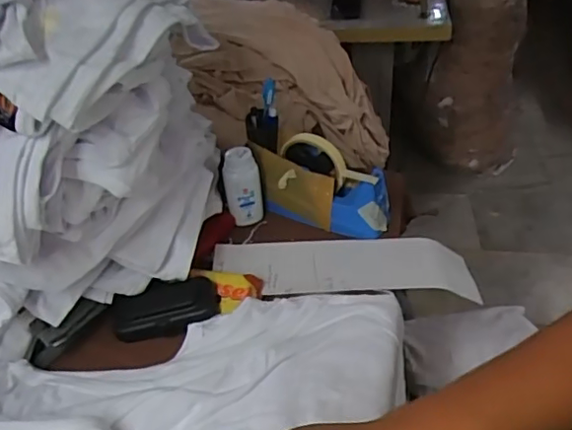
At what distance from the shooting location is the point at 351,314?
0.576 meters

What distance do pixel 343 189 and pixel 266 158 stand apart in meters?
0.103

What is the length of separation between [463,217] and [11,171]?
1702mm

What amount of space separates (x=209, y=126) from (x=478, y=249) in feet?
4.283

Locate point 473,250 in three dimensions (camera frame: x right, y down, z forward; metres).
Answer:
(0.601, 0.115, 1.769)

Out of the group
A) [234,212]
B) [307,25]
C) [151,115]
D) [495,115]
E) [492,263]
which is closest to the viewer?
[151,115]

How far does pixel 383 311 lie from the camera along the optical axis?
585 millimetres

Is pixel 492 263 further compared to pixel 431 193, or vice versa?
pixel 431 193

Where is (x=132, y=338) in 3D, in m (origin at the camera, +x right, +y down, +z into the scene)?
(-0.159, 0.129, 0.574)

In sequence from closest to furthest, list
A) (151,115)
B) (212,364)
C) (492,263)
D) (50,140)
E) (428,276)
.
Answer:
1. (50,140)
2. (151,115)
3. (212,364)
4. (428,276)
5. (492,263)

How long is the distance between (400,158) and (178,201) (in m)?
1.548

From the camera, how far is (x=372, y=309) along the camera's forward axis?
0.584m

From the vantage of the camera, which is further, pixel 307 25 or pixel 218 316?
pixel 307 25

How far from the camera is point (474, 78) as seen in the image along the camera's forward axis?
178.2 centimetres

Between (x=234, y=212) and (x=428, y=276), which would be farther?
(x=234, y=212)

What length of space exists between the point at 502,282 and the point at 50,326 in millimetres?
1430

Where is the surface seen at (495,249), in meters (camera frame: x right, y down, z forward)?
(0.685, 0.111, 1.808)

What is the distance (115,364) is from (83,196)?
0.203 metres

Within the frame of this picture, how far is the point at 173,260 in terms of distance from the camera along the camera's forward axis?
0.579 m

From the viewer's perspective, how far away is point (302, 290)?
614mm

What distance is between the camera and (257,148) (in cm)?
68.5

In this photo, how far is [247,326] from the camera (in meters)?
0.559

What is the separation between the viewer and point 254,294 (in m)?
0.594
